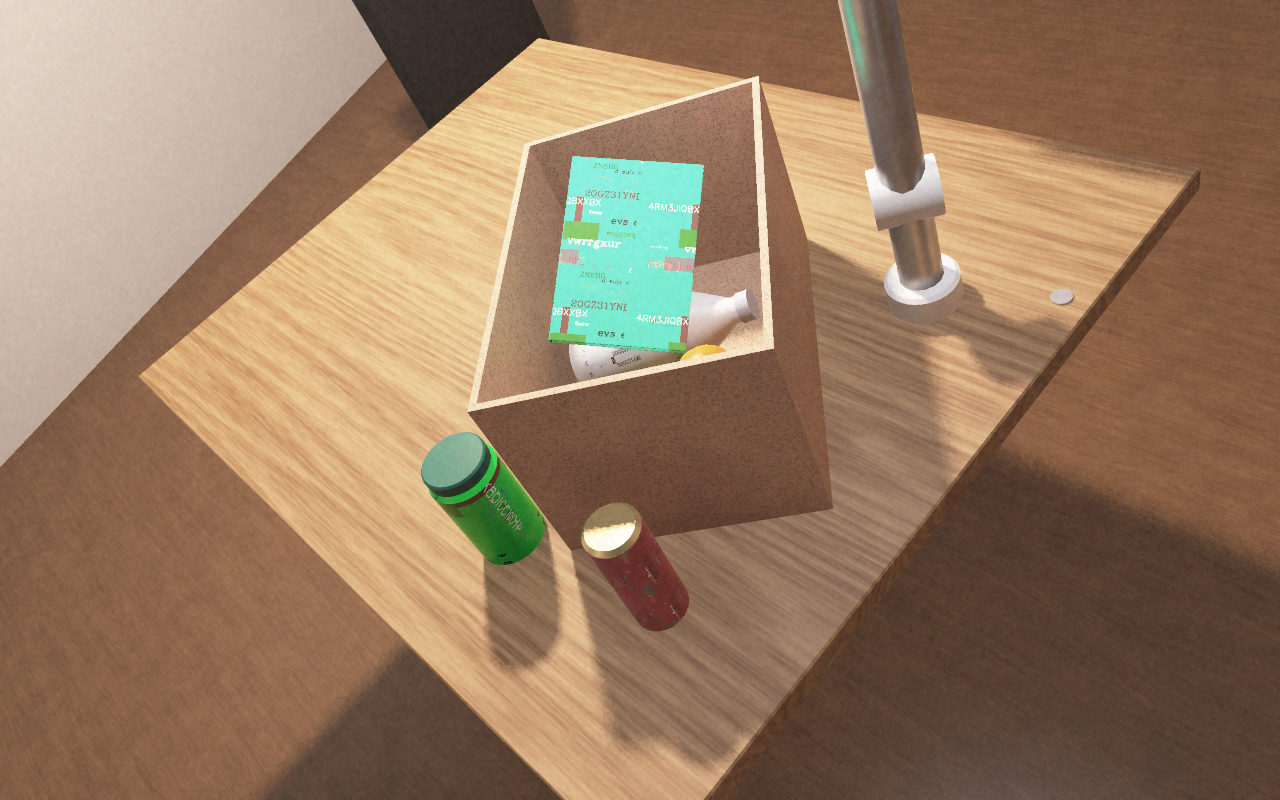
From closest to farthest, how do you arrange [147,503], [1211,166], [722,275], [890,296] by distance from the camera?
[890,296] < [722,275] < [1211,166] < [147,503]

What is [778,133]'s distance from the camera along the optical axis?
4.254ft

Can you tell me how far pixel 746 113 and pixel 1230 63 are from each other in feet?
5.739

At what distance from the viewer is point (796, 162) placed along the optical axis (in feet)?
4.079

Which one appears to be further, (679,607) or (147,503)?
(147,503)

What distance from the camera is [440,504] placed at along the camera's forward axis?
91.4 cm

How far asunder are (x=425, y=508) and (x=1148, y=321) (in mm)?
1428

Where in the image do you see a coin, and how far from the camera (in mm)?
[1061,296], 959 mm

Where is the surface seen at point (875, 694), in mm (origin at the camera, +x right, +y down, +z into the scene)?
(374, 467, 1564)

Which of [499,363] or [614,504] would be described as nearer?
[614,504]

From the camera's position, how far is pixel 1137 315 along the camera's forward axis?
1.852 meters

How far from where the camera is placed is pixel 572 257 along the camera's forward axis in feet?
3.088

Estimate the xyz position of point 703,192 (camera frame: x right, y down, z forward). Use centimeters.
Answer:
(7.0, -23.0, 109.4)

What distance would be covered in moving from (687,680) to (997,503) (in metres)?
1.043

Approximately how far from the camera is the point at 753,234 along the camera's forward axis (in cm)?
113.5

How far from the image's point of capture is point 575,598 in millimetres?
932

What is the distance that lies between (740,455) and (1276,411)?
1.252 m

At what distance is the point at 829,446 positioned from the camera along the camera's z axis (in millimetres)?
943

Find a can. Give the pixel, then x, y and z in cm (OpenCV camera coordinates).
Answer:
(635, 566), at (-0.4, 13.5, 80.0)
